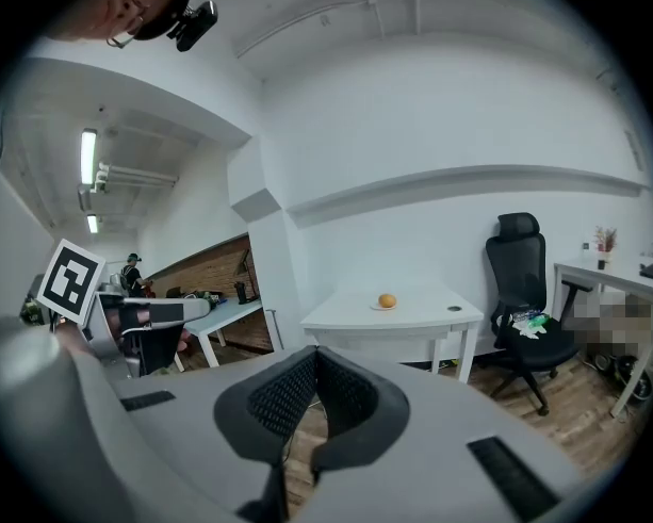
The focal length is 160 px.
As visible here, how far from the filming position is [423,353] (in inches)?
41.90

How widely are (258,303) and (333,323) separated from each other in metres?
0.964

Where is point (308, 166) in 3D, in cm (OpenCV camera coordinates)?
(-13.1, -70.4, 109.3)

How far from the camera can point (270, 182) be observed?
107.2cm

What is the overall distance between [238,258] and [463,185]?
2174mm

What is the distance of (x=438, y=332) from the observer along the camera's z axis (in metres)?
0.543

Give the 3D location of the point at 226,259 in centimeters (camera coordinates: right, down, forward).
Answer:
(-120.4, -3.0, 174.8)

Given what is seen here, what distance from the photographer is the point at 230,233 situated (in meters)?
1.486

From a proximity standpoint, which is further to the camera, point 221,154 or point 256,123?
point 221,154

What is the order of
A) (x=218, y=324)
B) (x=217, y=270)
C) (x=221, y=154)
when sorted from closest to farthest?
(x=218, y=324) → (x=221, y=154) → (x=217, y=270)

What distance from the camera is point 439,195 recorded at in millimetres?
951

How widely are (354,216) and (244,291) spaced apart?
1169 millimetres

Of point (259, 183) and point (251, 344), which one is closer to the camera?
point (259, 183)

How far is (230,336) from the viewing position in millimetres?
1910

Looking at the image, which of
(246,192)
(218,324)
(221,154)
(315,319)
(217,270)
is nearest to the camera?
(315,319)

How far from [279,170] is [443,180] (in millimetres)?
1231

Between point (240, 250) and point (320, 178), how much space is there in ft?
3.860

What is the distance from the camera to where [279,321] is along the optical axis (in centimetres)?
128.2

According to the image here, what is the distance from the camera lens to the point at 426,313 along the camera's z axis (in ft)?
1.973

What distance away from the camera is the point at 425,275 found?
1040 millimetres

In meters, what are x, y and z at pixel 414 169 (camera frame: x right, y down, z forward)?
(0.549, -0.570, 0.857)

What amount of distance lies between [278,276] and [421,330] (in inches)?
40.74
